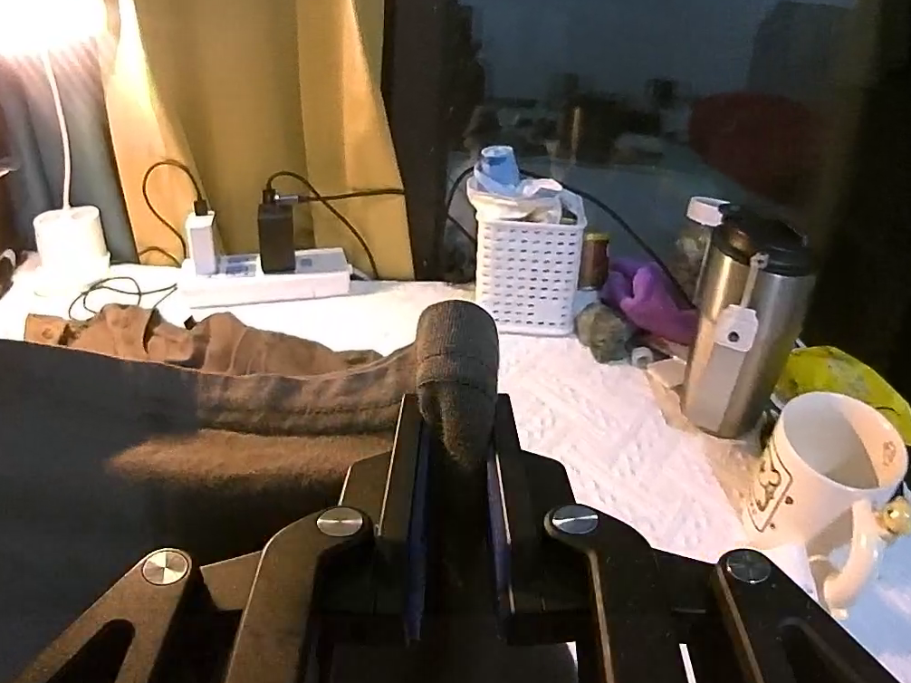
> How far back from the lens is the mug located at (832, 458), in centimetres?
~30.7 cm
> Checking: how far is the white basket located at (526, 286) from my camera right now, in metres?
~0.510 m
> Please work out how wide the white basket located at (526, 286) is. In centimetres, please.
~9.2 cm
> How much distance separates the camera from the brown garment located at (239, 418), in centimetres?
~14.8 cm
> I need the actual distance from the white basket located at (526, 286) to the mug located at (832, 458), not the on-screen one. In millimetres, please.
~306 mm
